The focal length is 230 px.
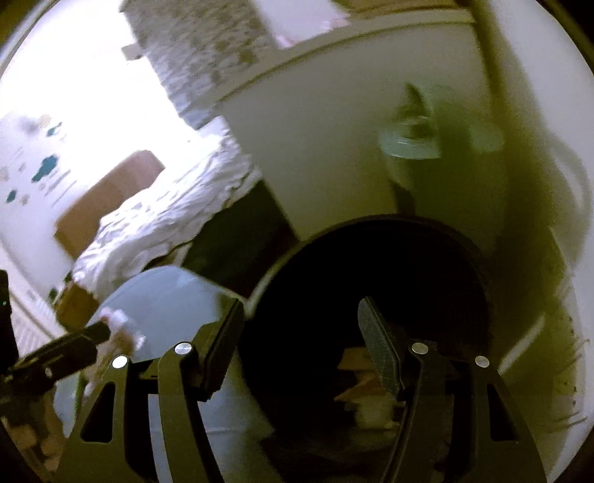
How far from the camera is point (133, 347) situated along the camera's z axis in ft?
0.683

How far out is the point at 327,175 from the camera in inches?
19.49

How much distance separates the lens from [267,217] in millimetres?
941

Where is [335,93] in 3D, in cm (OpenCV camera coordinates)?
(6.5, -28.0, 34.8)

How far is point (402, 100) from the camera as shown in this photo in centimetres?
30.9

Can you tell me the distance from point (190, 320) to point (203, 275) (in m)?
0.511

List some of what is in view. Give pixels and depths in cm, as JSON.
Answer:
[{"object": "round black trash bin", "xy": [379, 282], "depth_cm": 32.1}]

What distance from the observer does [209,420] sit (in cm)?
11.4

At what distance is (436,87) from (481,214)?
0.153 meters

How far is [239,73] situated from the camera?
14.11 inches

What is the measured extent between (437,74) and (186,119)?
228.2 centimetres

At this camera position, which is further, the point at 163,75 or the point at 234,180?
the point at 163,75

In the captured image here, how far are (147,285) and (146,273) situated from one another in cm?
4.6

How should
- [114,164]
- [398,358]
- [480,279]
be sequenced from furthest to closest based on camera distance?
1. [114,164]
2. [480,279]
3. [398,358]

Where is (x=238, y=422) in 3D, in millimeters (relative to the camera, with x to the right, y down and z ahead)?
(-39, 112, 111)

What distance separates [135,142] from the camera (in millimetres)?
2104

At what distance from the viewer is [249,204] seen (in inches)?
34.72

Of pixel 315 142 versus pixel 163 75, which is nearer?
pixel 315 142
